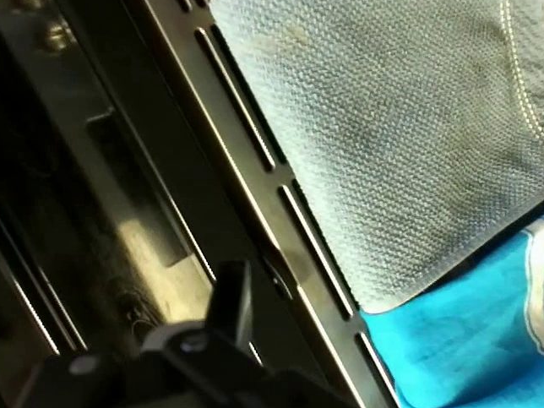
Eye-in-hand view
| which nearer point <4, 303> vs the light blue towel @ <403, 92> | The light blue towel @ <403, 92> |
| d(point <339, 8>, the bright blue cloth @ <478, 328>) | 24.0 centimeters |
